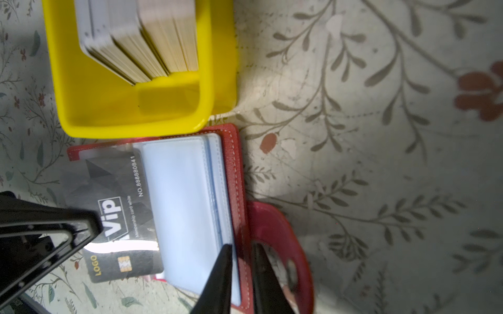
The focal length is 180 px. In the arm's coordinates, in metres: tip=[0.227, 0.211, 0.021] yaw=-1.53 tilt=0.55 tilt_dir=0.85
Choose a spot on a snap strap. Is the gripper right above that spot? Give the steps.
Snap strap: pixel (280, 230)
Going straight down, the gripper lands at: (242, 251)
Gap right in the image ≈ 0.020 m
Gap up in the image ≈ 0.013 m
Image right, in the arm's axes = (cos(yaw), sin(yaw)) = (cos(-1.53), sin(-1.53)) = (0.041, -0.999)
Image up, in the arm's axes = (-sin(yaw), cos(yaw)) = (0.999, 0.041)
Move = gap right * image right + gap up * image up = 0.020 * (0.041, -0.999) + 0.013 * (0.999, 0.041) = (0.014, -0.019) m
Target = tip + move = (0.227, 0.211) + (0.014, -0.019) = (0.241, 0.192) m
Length of the move = sqrt(0.014^2 + (-0.019)^2) = 0.024 m
Lined up (within 0.02 m)? 0.024 >= 0.02, so no
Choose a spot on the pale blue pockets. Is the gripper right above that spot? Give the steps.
Pale blue pockets: pixel (185, 203)
Going straight down, the gripper lands at: (242, 251)
Gap right in the image ≈ -0.035 m
Gap up in the image ≈ 0.021 m
Image right, in the arm's axes = (cos(yaw), sin(yaw)) = (cos(-1.53), sin(-1.53)) = (0.041, -0.999)
Image up, in the arm's axes = (-sin(yaw), cos(yaw)) = (0.999, 0.041)
Move = gap right * image right + gap up * image up = -0.035 * (0.041, -0.999) + 0.021 * (0.999, 0.041) = (0.020, 0.036) m
Target = tip + move = (0.227, 0.211) + (0.020, 0.036) = (0.247, 0.247) m
Length of the move = sqrt(0.020^2 + 0.036^2) = 0.041 m
Lined up (within 0.02 m)? 0.041 >= 0.02, so no
